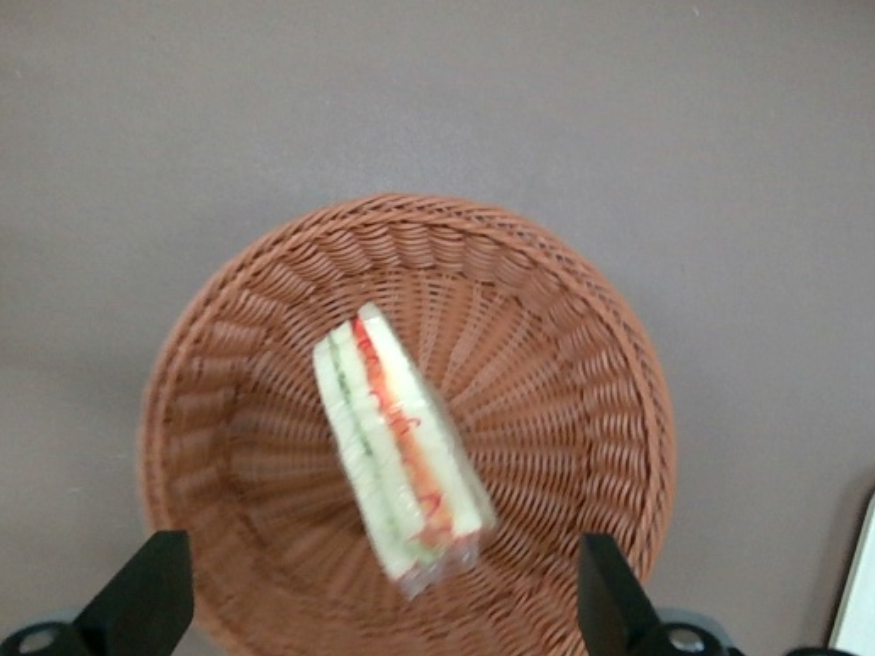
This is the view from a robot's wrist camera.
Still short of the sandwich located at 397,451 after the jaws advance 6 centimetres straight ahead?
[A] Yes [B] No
[A]
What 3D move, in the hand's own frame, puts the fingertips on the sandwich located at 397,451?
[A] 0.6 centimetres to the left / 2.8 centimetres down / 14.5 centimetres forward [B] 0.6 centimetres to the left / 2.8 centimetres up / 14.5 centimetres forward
[A]
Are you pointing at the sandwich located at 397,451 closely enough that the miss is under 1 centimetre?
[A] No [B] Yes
[A]
